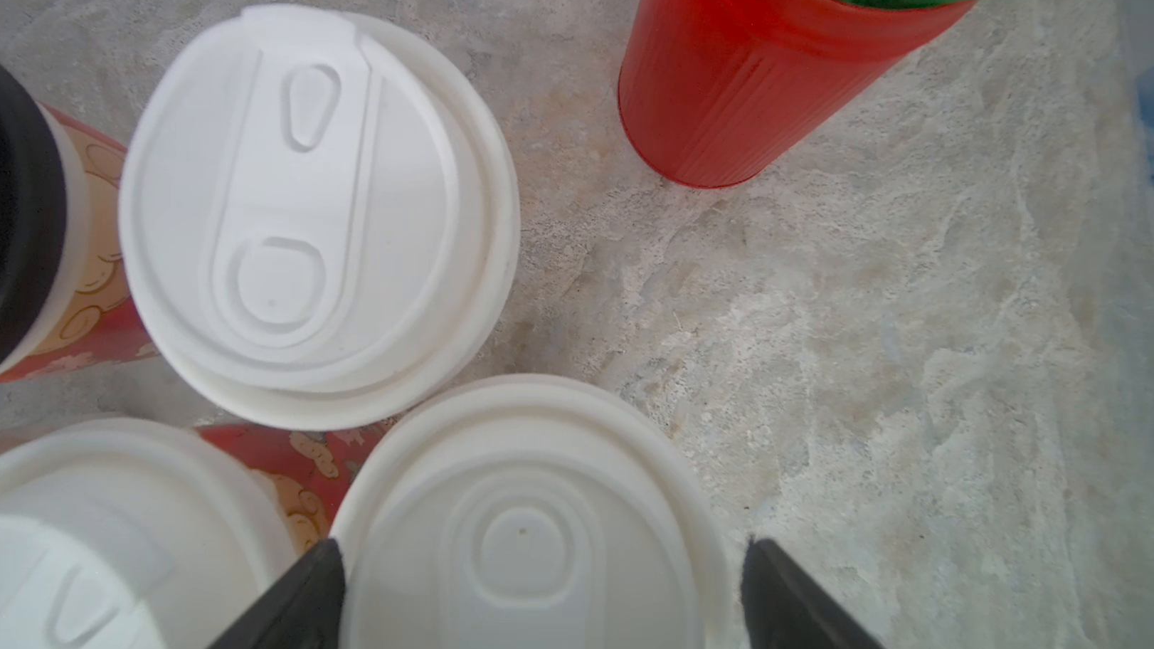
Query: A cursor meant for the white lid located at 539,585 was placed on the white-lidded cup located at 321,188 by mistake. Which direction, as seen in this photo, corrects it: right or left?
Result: right
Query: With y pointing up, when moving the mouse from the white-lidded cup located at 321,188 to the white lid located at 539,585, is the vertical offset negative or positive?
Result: negative
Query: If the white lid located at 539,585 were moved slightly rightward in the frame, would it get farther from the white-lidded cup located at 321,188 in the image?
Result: yes
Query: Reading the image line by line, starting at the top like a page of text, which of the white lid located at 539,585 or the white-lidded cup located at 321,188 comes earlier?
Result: the white-lidded cup
